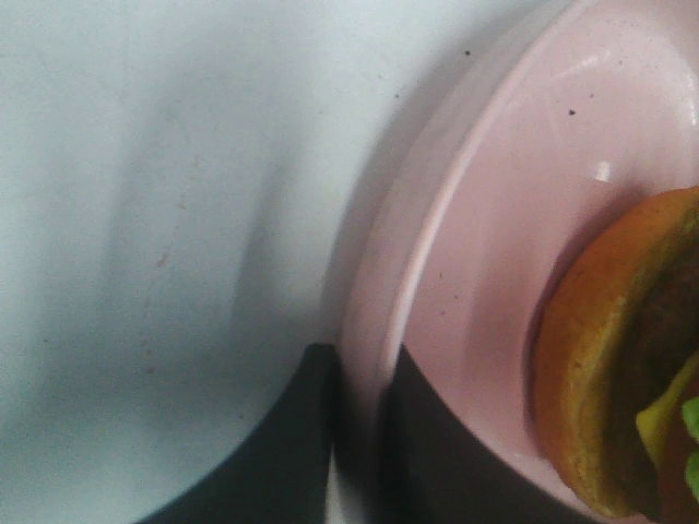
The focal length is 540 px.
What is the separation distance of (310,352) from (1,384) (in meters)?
0.056

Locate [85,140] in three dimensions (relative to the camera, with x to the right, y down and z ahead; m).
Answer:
(-0.048, -0.018, 0.101)

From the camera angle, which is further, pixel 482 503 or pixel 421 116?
pixel 421 116

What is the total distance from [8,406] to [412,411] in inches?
2.87

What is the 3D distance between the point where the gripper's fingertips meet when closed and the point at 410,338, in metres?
0.033

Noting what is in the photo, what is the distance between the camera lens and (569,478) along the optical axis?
0.166m

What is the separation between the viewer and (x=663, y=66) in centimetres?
17.9

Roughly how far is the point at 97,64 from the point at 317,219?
5.5cm

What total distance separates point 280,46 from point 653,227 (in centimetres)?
11.9

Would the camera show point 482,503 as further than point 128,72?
No

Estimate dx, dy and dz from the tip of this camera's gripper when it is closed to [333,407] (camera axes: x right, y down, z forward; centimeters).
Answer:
(-0.3, 0.2, -1.1)

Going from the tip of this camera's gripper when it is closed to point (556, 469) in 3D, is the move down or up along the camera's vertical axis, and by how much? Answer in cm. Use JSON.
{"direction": "down", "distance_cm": 4.0}

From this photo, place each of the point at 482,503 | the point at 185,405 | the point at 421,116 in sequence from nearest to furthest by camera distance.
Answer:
the point at 482,503 → the point at 185,405 → the point at 421,116

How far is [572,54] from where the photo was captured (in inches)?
6.38

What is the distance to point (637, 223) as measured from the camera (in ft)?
0.551

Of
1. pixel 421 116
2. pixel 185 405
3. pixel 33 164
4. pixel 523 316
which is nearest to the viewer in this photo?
pixel 33 164

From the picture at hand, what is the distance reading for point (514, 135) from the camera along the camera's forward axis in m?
0.157

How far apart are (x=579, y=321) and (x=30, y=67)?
14.8 cm

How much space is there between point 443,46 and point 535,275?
0.249 ft

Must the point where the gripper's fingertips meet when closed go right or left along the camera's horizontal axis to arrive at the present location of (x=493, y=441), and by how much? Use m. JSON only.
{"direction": "right", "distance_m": 0.044}

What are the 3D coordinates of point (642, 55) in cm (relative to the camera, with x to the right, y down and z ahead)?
(9.3, -5.9, 17.4)

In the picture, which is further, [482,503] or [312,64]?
[312,64]

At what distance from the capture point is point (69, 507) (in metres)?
0.108

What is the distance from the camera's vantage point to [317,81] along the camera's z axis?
0.410 feet

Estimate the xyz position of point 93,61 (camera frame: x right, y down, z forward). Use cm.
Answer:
(-4.6, -3.2, 10.0)

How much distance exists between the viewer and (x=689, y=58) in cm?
18.1

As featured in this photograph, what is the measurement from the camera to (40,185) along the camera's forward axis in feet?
0.321
